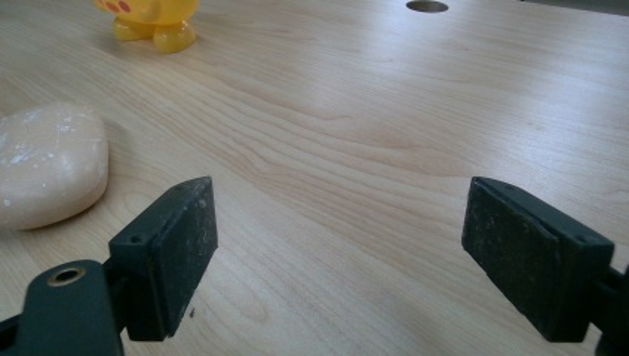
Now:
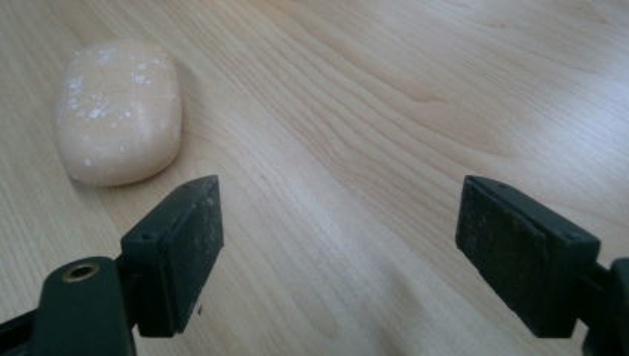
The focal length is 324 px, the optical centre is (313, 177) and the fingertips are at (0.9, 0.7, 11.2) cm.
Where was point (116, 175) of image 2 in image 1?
[38, 212]
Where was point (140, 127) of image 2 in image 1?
[63, 164]
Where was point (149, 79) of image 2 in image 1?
[74, 128]
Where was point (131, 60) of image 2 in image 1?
[57, 115]
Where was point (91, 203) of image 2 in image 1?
[11, 249]
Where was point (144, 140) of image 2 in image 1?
[68, 175]
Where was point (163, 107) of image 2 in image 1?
[89, 148]
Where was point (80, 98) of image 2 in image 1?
[3, 150]
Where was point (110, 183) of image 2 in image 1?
[32, 222]
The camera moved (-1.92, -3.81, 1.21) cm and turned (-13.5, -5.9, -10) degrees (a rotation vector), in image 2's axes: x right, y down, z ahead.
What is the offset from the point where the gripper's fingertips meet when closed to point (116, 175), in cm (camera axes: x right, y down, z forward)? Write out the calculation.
Same point in image 1: (38, 212)
Lens distortion: small
Corrected for the turn = (38, 212) rotated by (13.5, 5.9, 10) degrees = (91, 93)
Disparity in y = 93 − 175 = -82 px
Pixels from centre = 93 − 177 = -84 px
Depth = (focal length × move down − pixels from centre × move ahead) ÷ disparity = (324 × (-3.81) − (-84) × 1.21) ÷ (-82) = (-1234.44 − (-101.64)) ÷ (-82) = -1132.8 ÷ (-82) = 13.8 cm
Right of the camera = (x − centre x) × depth ÷ focal length = (116 − 313) × 13.8 ÷ 324 = -8.4 cm
Down from the camera = (y − centre y) × depth ÷ focal length = (175 − 177) × 13.8 ÷ 324 = -0.1 cm
From the fingertips = (right, down, depth) − fingertips = (-8.4, -0.1, 13.8) − (0.9, 0.7, 11.2) = (-9.3, -0.8, 2.6) cm
Is that point where the fingertips would close? no
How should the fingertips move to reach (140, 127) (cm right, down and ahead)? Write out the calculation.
Same point in image 1: (63, 164)
Lens distortion: small
Corrected for the turn = (63, 164) rotated by (13.5, 5.9, 10) degrees = (114, 49)
Disparity in y = 49 − 127 = -78 px
Pixels from centre = 49 − 177 = -128 px
Depth = (focal length × move down − pixels from centre × move ahead) ÷ disparity = (324 × (-3.81) − (-128) × 1.21) ÷ (-78) = (-1234.44 − (-154.88)) ÷ (-78) = -1079.56 ÷ (-78) = 13.8 cm
Right of the camera = (x − centre x) × depth ÷ focal length = (140 − 313) × 13.8 ÷ 324 = -7.4 cm
Down from the camera = (y − centre y) × depth ÷ focal length = (127 − 177) × 13.8 ÷ 324 = -2.1 cm
From the fingertips = (right, down, depth) − fingertips = (-7.4, -2.1, 13.8) − (0.9, 0.7, 11.2) = (-8.3, -2.8, 2.6) cm
Is that point where the fingertips would close? no
